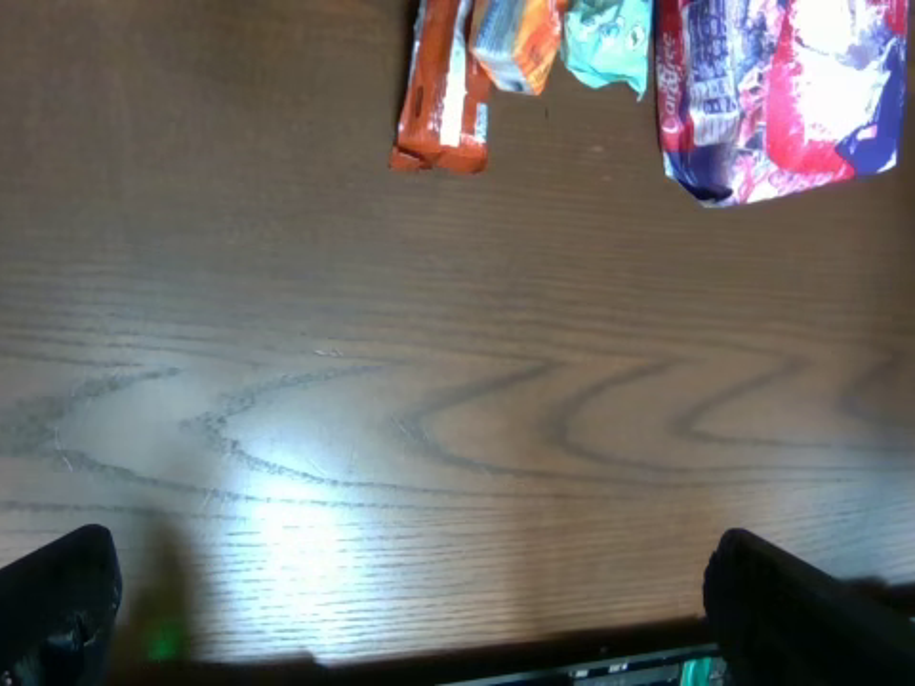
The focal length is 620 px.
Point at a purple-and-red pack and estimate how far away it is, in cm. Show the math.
Position in the image: (782, 73)
Edge pixels: (658, 102), (902, 102)
Apparent size = 902 - 658 = 244 px
Real size ≈ 13.2 cm
Distance = focal length × real size / apparent size = 620 × 13.2 / 244 = 33.5 cm
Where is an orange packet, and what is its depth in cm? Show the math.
Position in the image: (445, 115)
Edge pixels: (408, 83), (489, 88)
Apparent size = √((489 - 408)² + (88 - 83)²) = 81 px
Real size ≈ 4.1 cm
Distance = focal length × real size / apparent size = 620 × 4.1 / 81 = 31.4 cm
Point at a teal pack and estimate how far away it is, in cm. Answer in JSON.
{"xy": [605, 46], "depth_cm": 30.1}
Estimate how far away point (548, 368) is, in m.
0.384
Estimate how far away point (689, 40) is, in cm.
30.3
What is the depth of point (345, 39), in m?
0.312
